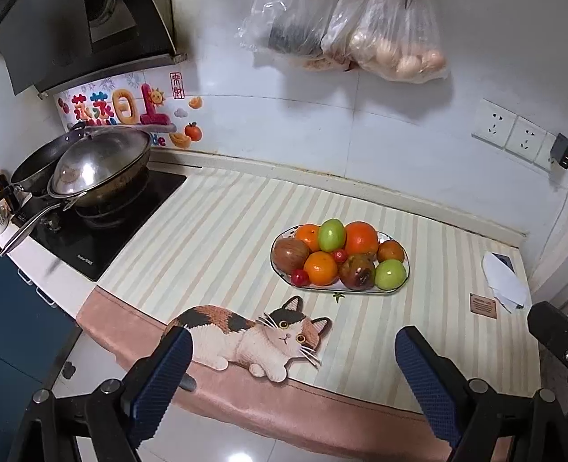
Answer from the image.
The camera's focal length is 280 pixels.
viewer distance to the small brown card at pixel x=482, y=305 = 46cm
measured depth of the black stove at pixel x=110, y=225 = 61cm
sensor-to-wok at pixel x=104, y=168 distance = 52cm
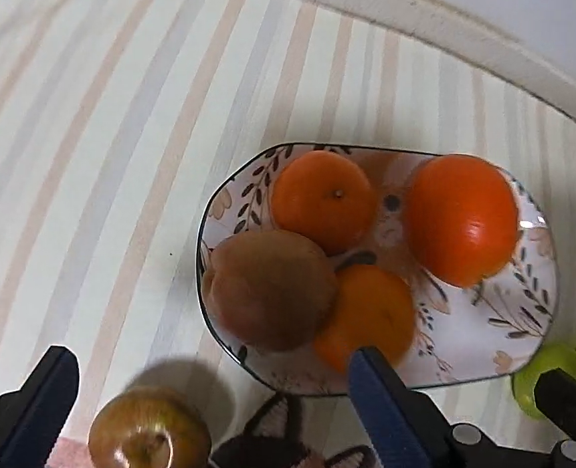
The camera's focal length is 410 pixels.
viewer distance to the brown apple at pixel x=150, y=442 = 17cm
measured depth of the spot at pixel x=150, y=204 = 26cm
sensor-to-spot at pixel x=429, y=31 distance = 34cm
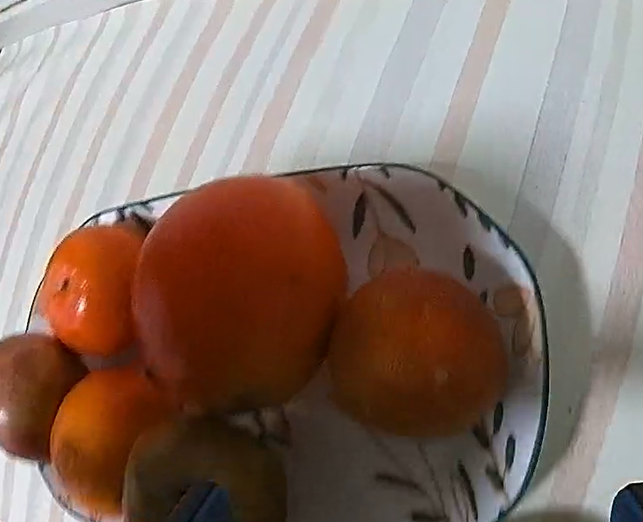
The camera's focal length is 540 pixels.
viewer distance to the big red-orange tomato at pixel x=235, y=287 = 16cm
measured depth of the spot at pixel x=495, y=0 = 23cm
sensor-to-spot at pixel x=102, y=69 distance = 36cm
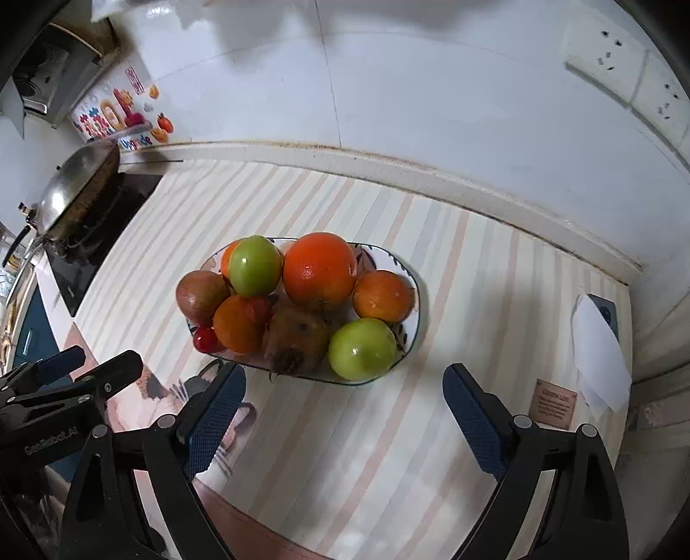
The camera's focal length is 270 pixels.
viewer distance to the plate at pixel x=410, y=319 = 26cm
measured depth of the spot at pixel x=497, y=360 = 25cm
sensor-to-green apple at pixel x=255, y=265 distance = 23cm
